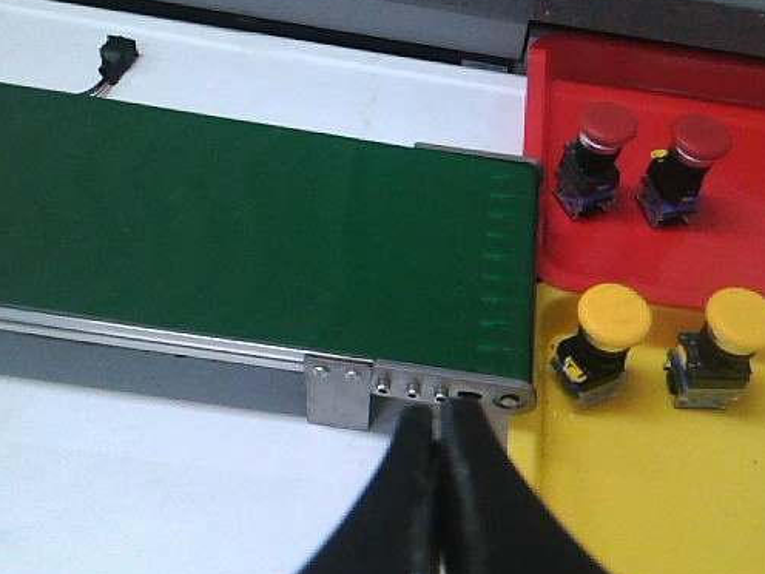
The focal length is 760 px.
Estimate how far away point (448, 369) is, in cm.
36.2
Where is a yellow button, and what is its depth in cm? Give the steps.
Location: (614, 312)
Endpoints: (598, 284), (629, 346)
Apparent size = sqrt((629 - 598)^2 + (346 - 284)^2) = 69 px
Real size ≈ 3.6 cm
Depth = focal length * real size / apparent size = 760 * 3.6 / 69 = 39.7 cm
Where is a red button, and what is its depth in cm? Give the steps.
Location: (606, 122)
Endpoints: (580, 124), (636, 124)
Apparent size = 636 - 580 = 56 px
Real size ≈ 3.5 cm
Depth = focal length * real size / apparent size = 760 * 3.5 / 56 = 47.5 cm
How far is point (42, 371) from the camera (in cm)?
41.7
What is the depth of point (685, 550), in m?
0.386
